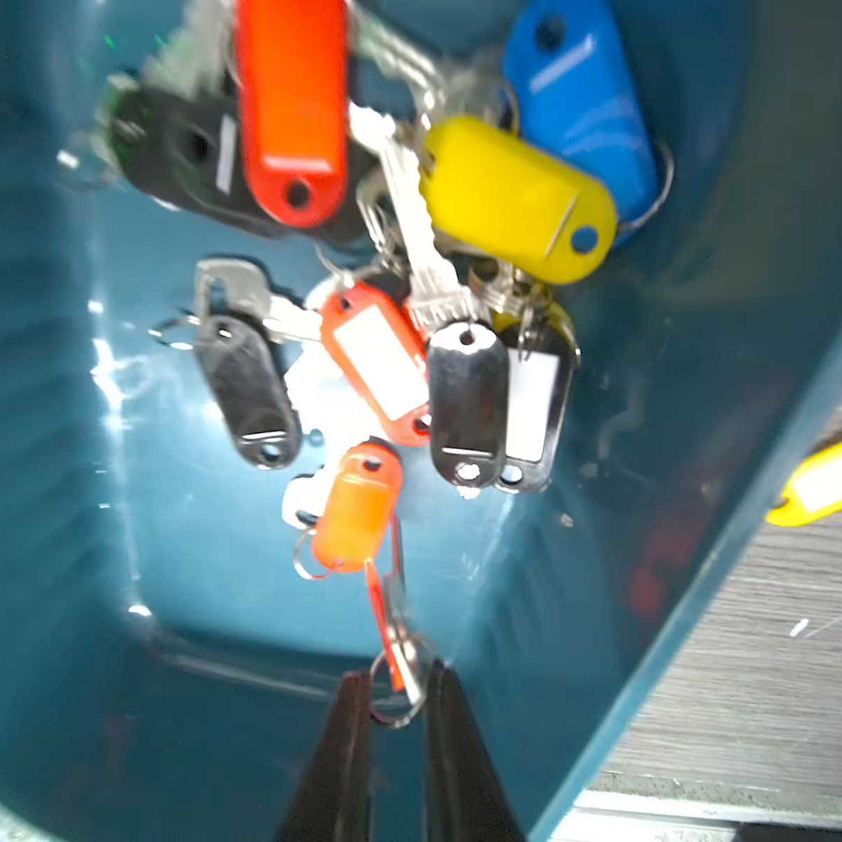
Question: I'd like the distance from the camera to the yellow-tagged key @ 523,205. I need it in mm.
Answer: 101 mm

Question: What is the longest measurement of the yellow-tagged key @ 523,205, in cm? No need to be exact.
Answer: 4 cm

